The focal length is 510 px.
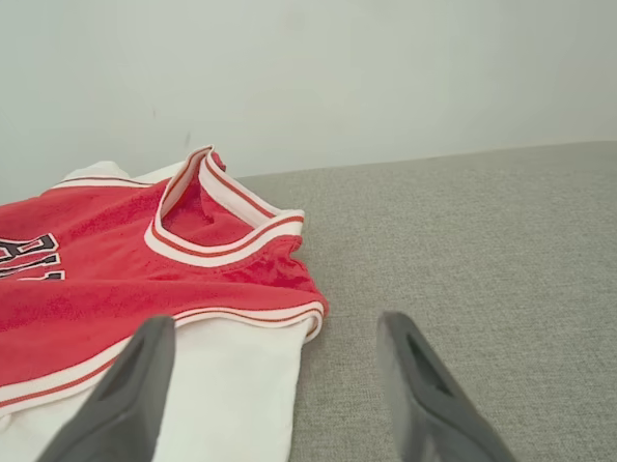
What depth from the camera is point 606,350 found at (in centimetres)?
22.9

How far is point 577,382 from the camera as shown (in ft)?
0.702

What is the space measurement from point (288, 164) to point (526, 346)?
0.451m

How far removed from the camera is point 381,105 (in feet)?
2.028

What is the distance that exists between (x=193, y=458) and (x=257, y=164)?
0.486 m

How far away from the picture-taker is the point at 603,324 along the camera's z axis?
24.4cm

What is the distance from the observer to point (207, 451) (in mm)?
191

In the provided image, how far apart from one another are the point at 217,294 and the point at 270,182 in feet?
0.704

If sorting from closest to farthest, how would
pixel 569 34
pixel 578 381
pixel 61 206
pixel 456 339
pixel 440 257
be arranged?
pixel 578 381 → pixel 456 339 → pixel 440 257 → pixel 61 206 → pixel 569 34

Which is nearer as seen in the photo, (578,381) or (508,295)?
(578,381)

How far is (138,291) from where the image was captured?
254 millimetres

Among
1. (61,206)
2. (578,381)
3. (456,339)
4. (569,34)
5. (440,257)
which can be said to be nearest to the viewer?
(578,381)

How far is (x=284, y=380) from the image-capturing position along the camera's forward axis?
20.7cm

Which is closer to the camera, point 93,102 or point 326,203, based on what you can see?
point 326,203

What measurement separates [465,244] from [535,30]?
384mm

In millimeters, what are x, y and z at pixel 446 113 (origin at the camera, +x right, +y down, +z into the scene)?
(160, -135, 623)

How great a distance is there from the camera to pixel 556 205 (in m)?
0.358

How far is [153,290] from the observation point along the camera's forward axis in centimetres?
25.4

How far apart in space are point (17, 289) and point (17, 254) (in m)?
0.104

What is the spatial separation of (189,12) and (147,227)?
12.38 inches

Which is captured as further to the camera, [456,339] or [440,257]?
[440,257]

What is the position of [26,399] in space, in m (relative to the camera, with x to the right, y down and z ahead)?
(-0.128, 0.075, 0.215)

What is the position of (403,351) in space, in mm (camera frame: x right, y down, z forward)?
(18, 23, 96)
